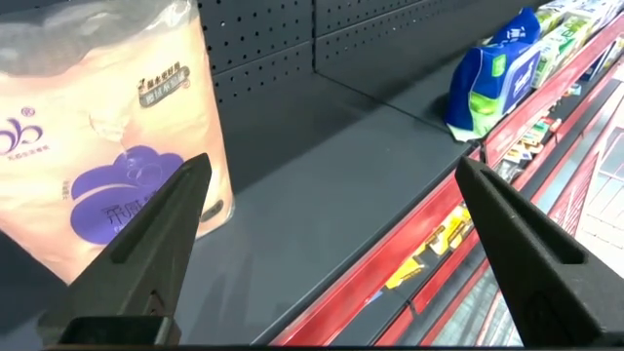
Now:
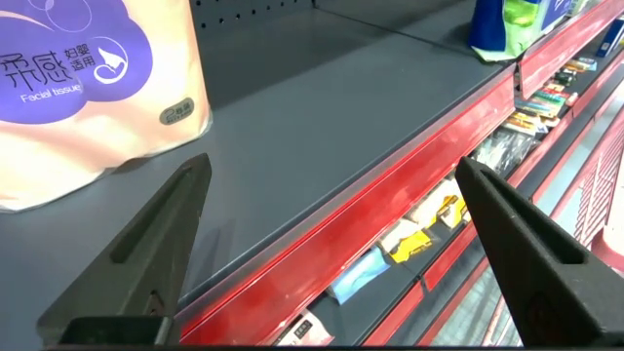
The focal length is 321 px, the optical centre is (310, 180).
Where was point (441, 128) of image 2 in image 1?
[415, 210]
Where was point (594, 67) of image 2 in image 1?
[578, 91]
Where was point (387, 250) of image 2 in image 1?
hidden
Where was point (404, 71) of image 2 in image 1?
[389, 152]
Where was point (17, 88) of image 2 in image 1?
[112, 223]
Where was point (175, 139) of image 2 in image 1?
[208, 228]
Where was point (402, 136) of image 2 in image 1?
[383, 223]
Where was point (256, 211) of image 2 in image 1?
[274, 293]
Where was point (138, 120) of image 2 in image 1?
hidden
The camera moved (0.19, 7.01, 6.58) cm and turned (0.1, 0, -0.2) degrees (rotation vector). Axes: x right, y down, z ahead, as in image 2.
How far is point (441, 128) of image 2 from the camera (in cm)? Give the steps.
Same point in image 1: (415, 210)
Lens distortion: small
With the camera's turn undone = (415, 210) rotated by (-0.1, 0, 0.2) degrees = (415, 211)
Shift in y = 211 - 128 = 83 px
Pixels from centre = 211 - 180 = 31 px
Depth = (focal length * move down - pixels from centre * move ahead) / shift = (321 * 7.01 - 31 * 6.58) / 83 = (2250.21 - 203.98) / 83 = 2046.23 / 83 = 24.7 cm
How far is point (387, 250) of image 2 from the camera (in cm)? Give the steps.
Same point in image 1: hidden, so can't triangulate
Depth by eye ~ 55.8 cm
